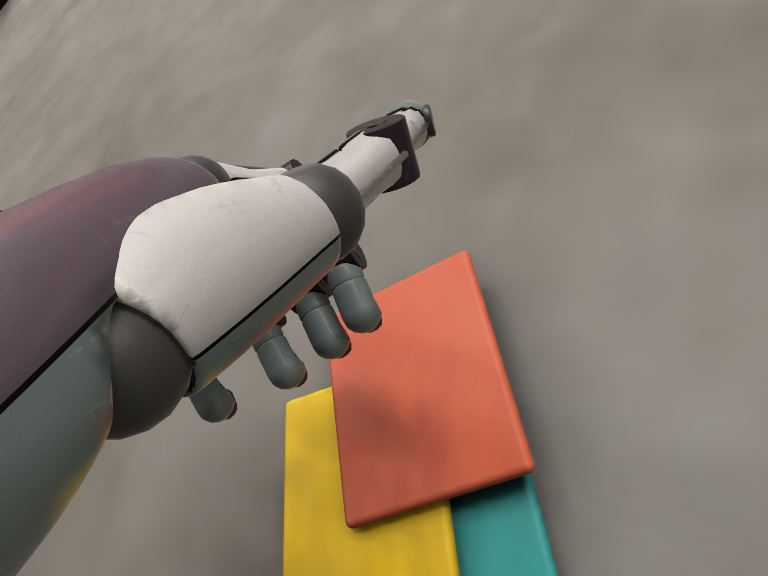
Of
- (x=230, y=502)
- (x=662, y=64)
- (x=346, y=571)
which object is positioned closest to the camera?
(x=346, y=571)

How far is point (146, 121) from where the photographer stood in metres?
0.56

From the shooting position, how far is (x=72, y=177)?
60.6cm

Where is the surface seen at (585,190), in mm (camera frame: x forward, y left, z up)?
(244, -90, 43)

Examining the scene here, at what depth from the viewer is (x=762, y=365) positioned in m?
0.18

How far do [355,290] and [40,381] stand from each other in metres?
0.13

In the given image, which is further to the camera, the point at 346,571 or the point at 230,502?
the point at 230,502

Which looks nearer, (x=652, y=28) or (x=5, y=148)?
(x=652, y=28)

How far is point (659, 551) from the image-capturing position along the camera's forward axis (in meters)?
0.17

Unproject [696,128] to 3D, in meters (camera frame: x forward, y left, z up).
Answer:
(0.228, -0.130, 0.066)

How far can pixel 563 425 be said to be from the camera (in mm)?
205

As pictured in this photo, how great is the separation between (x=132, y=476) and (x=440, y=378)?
21.6 cm

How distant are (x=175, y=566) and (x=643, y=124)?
30.9 centimetres

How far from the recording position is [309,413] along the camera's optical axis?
0.26m

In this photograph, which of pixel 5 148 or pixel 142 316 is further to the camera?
pixel 5 148

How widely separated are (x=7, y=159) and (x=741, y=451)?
0.92 m

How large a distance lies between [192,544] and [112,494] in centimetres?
8.4

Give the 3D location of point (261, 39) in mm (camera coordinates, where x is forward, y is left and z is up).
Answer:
(497, 111, 225)

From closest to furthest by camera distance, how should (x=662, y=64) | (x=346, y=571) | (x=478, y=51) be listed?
(x=346, y=571), (x=662, y=64), (x=478, y=51)

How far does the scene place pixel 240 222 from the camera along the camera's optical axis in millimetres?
94

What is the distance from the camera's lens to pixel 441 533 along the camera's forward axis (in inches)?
7.86

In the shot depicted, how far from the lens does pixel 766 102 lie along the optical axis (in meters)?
0.22

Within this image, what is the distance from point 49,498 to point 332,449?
0.611 ft
